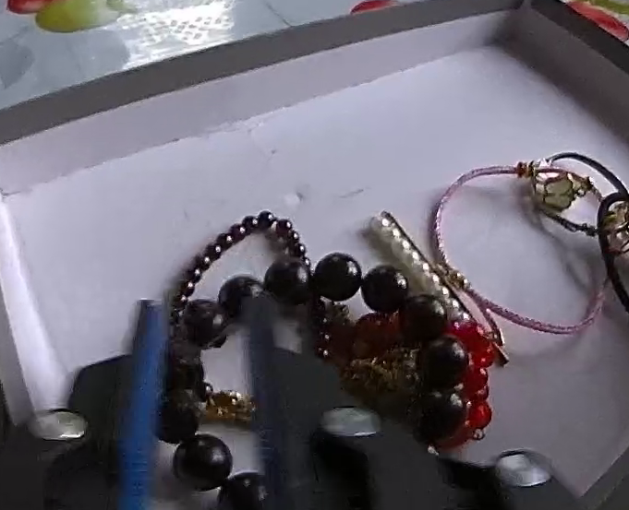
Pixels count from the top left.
The estimated depth of the spot at pixel (16, 346) from the camera is 125 mm.
A straight line from the spot at pixel (341, 147) to the spot at pixel (442, 438) would be 128 mm long.
The scene depth at the spot at pixel (103, 102) is 190 mm.
From the viewpoint of this photo, the spot at pixel (341, 147) is 229 mm away.
In this image, the depth of the spot at pixel (572, 227) is roughly 209 mm.
From the viewpoint of this photo, the spot at pixel (413, 90) is 259 mm away.
The front-to-back separation from the spot at pixel (442, 438) back to the spot at pixel (369, 18) is 93 mm.
